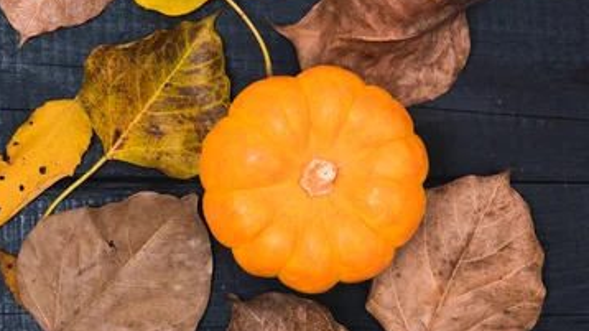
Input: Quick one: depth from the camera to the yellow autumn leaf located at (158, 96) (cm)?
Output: The camera is 61.9 cm from the yellow autumn leaf located at (158, 96).
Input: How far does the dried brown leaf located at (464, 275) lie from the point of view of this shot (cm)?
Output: Depth: 62.0 cm.
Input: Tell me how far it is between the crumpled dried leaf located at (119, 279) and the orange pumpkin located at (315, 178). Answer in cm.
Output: roughly 8.5 cm
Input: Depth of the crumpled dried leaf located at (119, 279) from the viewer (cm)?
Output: Close to 61.8 cm.
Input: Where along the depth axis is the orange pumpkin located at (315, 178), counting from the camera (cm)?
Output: Close to 59.0 cm.
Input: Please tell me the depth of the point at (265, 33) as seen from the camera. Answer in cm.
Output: Looks like 63.8 cm.
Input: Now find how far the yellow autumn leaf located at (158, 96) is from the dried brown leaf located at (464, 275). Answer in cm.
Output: roughly 13.5 cm
